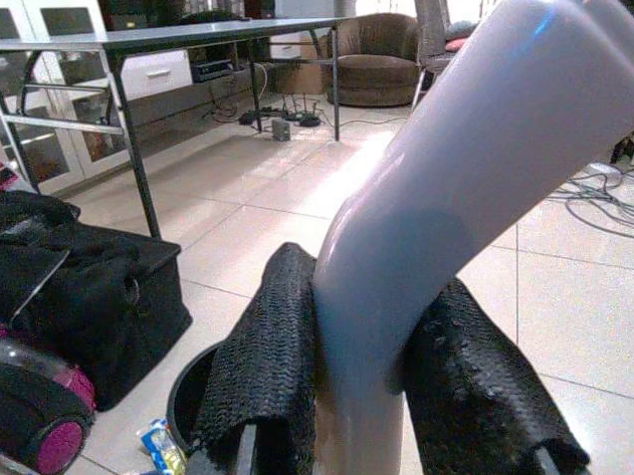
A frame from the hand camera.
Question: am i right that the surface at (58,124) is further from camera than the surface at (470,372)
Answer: yes

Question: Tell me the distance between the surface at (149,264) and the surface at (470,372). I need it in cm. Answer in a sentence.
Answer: Going straight from the surface at (149,264) to the surface at (470,372) covers 91.0 cm.

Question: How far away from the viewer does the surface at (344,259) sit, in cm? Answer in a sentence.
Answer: Measured from the camera, the surface at (344,259) is 7.1 cm away.

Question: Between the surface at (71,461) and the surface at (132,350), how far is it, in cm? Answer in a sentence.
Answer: Measured point to point, the surface at (132,350) and the surface at (71,461) are 21.1 cm apart.

